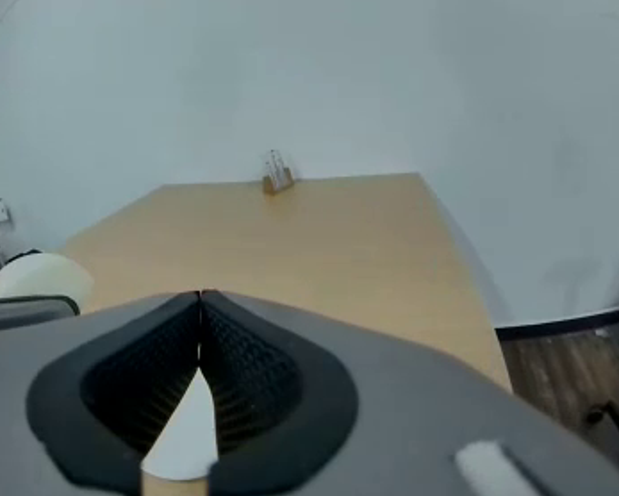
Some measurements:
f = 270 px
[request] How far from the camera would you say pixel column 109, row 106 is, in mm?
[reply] 801
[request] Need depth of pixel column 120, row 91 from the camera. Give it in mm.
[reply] 765
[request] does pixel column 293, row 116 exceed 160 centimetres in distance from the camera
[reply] Nope
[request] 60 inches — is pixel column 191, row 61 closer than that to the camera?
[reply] Yep
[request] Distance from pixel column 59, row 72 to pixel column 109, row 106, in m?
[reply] 0.422
